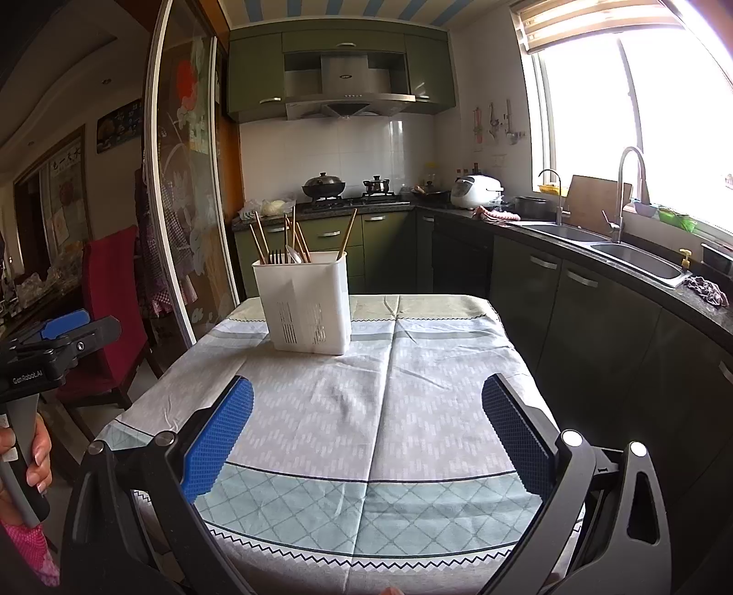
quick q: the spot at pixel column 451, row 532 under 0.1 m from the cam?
no
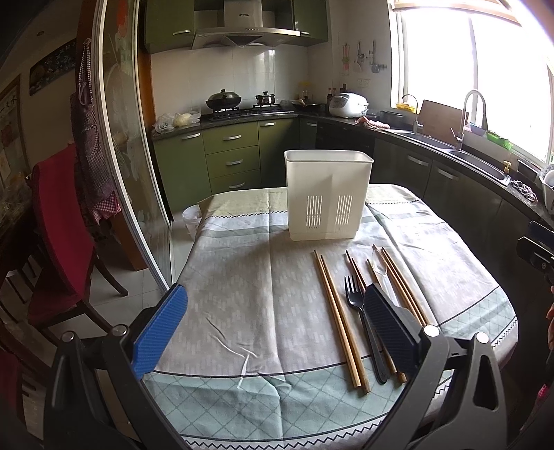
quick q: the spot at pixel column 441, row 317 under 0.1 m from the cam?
no
